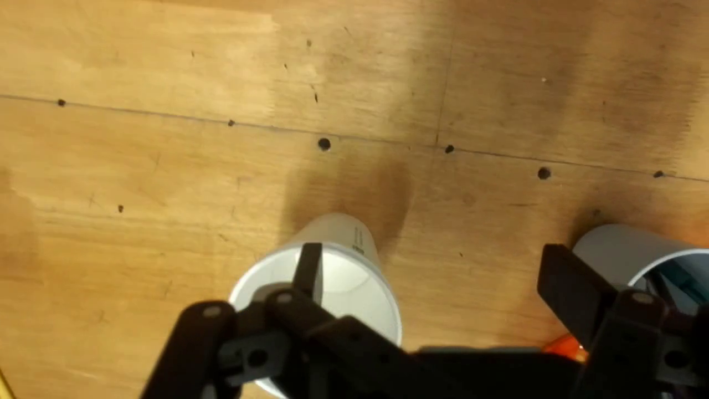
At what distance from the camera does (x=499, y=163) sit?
287 mm

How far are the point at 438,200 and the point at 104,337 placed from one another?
0.995 feet

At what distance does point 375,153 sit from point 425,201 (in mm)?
51

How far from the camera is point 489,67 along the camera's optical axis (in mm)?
271

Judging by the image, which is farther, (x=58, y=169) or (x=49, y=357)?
(x=49, y=357)

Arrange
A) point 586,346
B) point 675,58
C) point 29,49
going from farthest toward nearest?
point 29,49 > point 675,58 > point 586,346

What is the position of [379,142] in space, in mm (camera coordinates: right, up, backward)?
(16, 42, -289)

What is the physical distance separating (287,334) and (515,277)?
0.248m

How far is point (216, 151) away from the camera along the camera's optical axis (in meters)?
0.298

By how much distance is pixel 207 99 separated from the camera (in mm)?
288

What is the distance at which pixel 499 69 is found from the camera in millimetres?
272

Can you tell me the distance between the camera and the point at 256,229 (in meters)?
0.313

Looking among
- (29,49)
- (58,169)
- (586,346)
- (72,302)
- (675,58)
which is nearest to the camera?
(586,346)

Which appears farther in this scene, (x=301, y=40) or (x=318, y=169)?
(x=318, y=169)

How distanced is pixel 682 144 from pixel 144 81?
0.374 metres

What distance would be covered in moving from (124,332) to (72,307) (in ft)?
0.156

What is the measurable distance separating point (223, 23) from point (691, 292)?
1.126ft

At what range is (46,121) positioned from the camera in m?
0.299

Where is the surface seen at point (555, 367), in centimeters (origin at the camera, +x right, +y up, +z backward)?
(4.4, -3.7, -9.1)

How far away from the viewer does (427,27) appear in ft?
0.878

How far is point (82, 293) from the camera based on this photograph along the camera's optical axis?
338mm

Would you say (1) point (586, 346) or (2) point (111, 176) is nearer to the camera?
(1) point (586, 346)

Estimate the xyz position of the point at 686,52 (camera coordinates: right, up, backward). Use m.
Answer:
(0.212, 0.096, -0.261)
